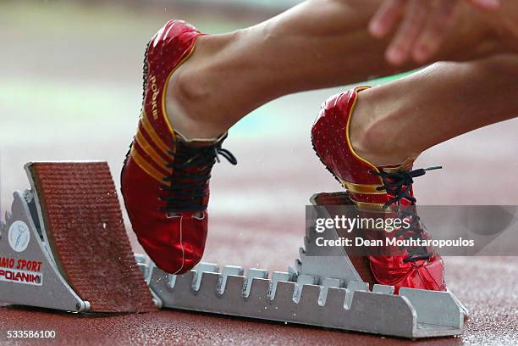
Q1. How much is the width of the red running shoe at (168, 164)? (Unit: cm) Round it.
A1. About 11 cm across.

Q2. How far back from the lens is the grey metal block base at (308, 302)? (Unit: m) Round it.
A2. Looks like 1.30 m.

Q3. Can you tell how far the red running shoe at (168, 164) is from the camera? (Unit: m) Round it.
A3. Around 1.29 m.

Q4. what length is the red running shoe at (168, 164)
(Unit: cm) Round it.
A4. Somewhere around 25 cm.

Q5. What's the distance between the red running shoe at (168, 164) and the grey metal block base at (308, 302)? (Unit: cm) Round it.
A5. They're about 20 cm apart.

